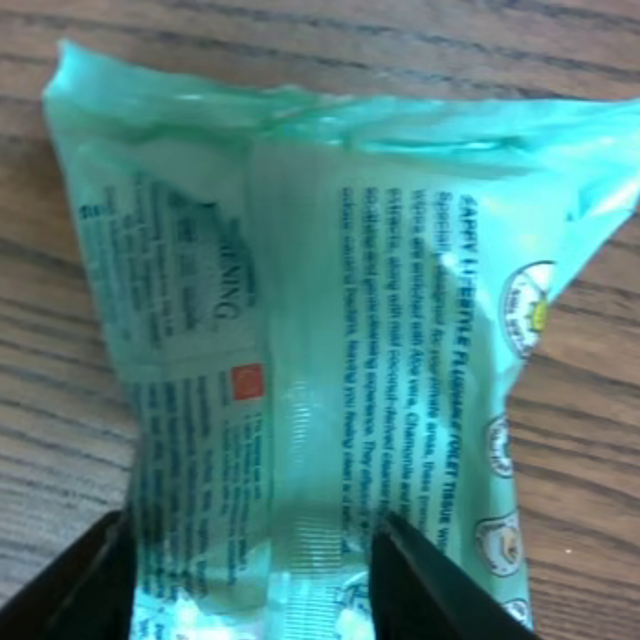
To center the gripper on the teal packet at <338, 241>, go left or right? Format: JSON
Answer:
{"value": "right"}
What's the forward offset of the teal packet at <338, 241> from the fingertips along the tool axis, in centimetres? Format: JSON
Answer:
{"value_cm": 1}
